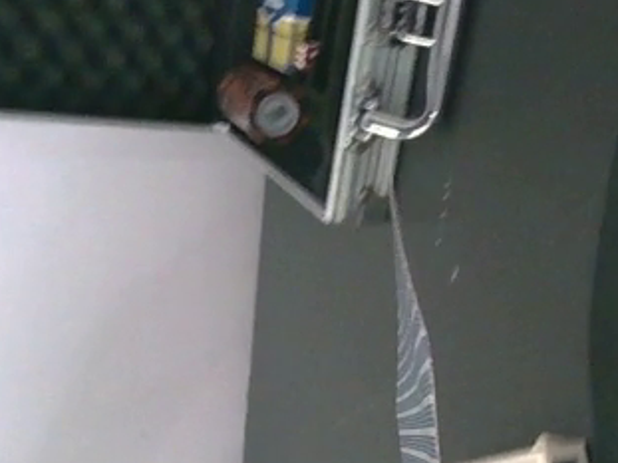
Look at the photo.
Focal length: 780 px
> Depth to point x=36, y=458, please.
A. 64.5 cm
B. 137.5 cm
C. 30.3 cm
A
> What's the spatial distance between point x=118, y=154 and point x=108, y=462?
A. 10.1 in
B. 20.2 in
A
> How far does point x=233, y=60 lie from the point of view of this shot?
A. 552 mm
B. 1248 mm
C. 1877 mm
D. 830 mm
A
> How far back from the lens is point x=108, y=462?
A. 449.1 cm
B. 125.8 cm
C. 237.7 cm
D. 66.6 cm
D
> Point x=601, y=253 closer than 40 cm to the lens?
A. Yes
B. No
A
